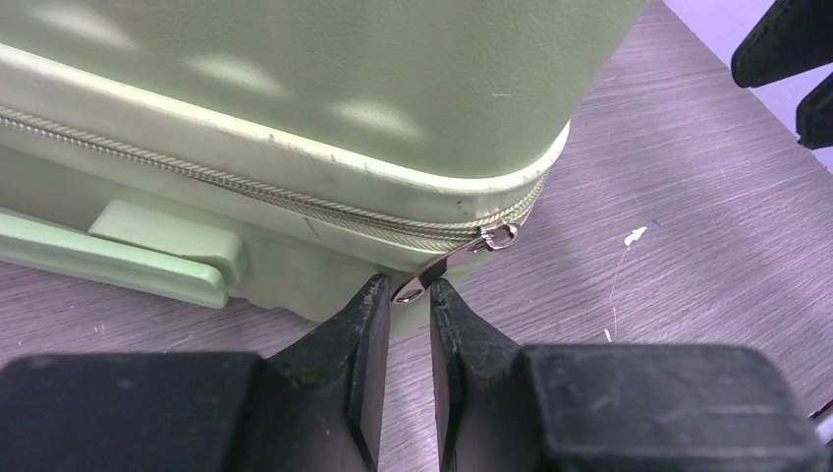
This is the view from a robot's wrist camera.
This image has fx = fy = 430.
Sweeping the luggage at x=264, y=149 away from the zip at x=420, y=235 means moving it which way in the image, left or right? left
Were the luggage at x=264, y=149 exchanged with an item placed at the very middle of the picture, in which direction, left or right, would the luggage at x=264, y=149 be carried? right
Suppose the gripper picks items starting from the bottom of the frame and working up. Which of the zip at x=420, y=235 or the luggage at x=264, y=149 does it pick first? the zip
